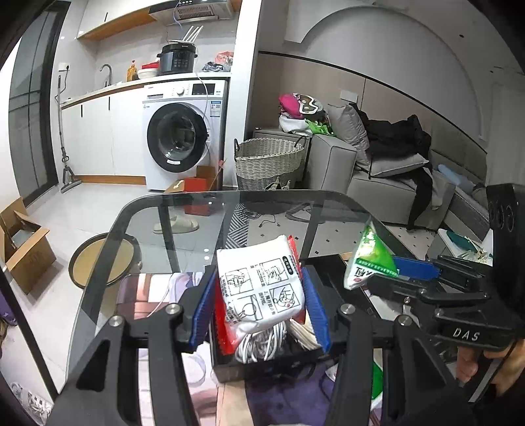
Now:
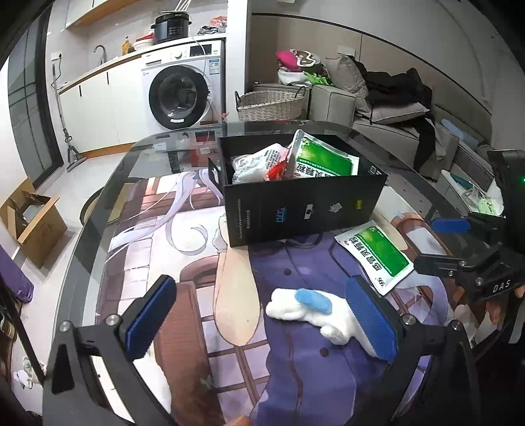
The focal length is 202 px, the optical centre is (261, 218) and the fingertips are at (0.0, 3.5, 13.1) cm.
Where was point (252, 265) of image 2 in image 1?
[248, 400]
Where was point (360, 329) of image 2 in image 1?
out of view
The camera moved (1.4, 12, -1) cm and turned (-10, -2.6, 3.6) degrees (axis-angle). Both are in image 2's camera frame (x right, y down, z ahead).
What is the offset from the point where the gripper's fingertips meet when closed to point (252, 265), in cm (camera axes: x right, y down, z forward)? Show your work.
In image 1: (248, 400)
Lens distortion: too large to triangulate
Depth ≈ 18.8 cm
Right of the camera = (x − centre x) × depth / focal length = (252 − 261) × 18.8 / 202 = -0.8 cm
Down from the camera = (y − centre y) × depth / focal length = (265 − 218) × 18.8 / 202 = 4.4 cm
Offset = (right, down, depth) − fingertips = (-0.8, 4.4, 18.8) − (0.0, 3.5, 13.1) = (-0.8, 0.9, 5.7) cm
Between the fingers? no
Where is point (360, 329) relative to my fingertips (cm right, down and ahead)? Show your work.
In image 1: out of view, so can't triangulate
Depth ≈ 12.0 cm
Right of the camera ≈ 7.4 cm
Down from the camera ≈ 8.3 cm
Offset = (right, down, depth) − fingertips = (7.4, 8.3, 12.0) − (0.0, 3.5, 13.1) = (7.4, 4.8, -1.1) cm
Between the fingers? no
